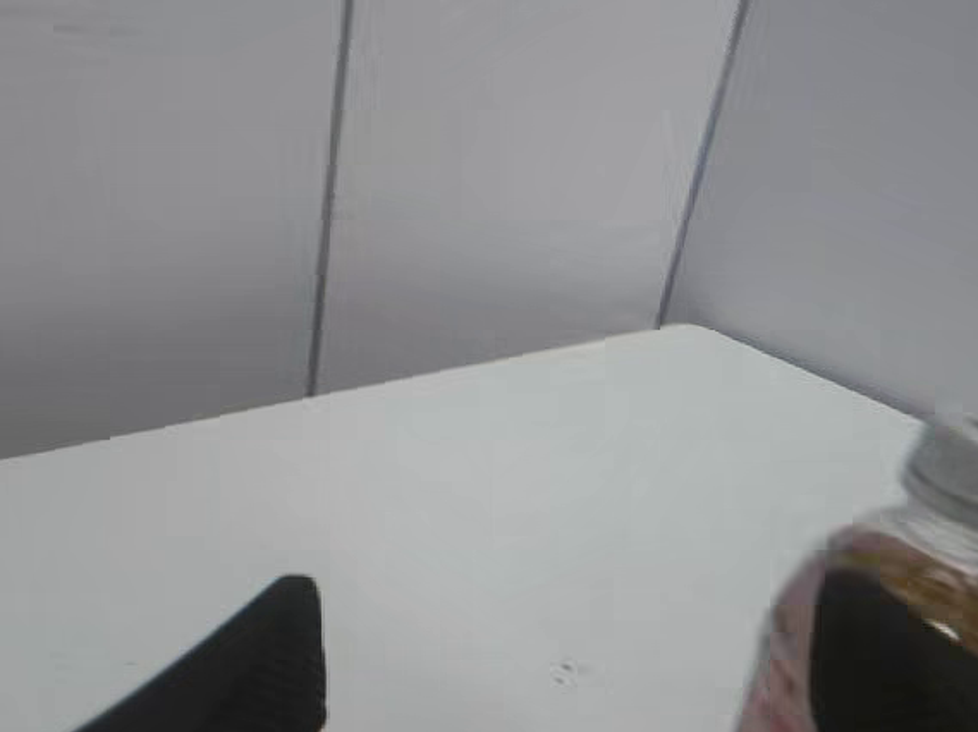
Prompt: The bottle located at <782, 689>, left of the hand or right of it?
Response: Right

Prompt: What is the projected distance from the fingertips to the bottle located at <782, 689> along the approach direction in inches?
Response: Roughly 2.0 inches

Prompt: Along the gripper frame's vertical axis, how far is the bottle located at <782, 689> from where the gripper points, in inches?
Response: Down 2.1 inches

